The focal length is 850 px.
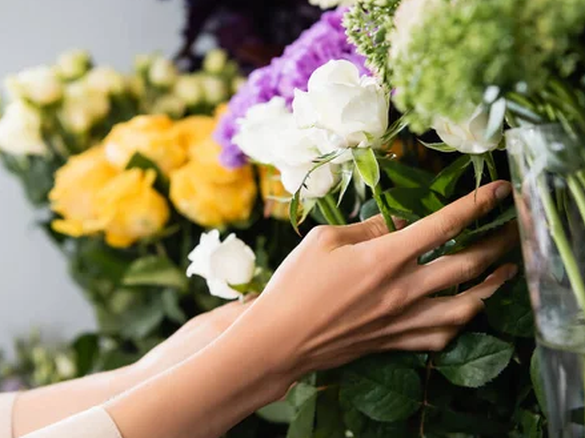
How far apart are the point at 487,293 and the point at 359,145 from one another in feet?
0.38

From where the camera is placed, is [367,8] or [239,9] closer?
[367,8]

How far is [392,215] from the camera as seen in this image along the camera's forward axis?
51 centimetres

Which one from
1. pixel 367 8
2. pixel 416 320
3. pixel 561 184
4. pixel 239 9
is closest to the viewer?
pixel 561 184

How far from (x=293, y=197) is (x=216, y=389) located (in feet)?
0.38

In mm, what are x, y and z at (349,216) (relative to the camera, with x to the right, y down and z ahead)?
(41, -2, 604)

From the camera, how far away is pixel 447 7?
1.01 feet

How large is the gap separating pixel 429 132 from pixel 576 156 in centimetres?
27

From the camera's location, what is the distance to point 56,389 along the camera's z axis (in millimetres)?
670

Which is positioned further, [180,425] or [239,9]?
[239,9]

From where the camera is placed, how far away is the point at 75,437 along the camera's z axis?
0.48 m

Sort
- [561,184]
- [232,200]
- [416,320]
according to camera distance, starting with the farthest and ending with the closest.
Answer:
[232,200]
[416,320]
[561,184]

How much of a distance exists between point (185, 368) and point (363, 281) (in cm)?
11

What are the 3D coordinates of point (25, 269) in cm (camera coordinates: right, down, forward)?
(-38, 7, 122)

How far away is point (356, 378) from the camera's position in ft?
1.70

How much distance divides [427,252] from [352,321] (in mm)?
57

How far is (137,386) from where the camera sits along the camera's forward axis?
0.49 metres

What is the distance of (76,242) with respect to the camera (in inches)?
38.3

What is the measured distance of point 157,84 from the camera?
38.7 inches

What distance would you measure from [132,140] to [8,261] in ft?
1.71

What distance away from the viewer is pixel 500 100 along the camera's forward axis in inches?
13.1

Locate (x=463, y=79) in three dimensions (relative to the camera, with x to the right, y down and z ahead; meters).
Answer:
(0.06, -0.05, 0.29)

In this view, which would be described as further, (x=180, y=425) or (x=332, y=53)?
(x=332, y=53)
